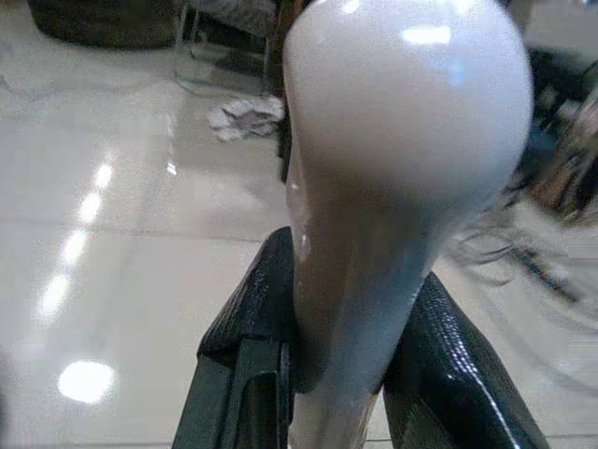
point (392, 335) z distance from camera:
6 cm
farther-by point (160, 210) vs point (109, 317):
25 cm
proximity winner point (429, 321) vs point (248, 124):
Point (429, 321)
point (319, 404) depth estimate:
8 cm
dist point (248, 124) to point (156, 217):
59 cm
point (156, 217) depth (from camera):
101 cm
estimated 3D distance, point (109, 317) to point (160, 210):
34 cm
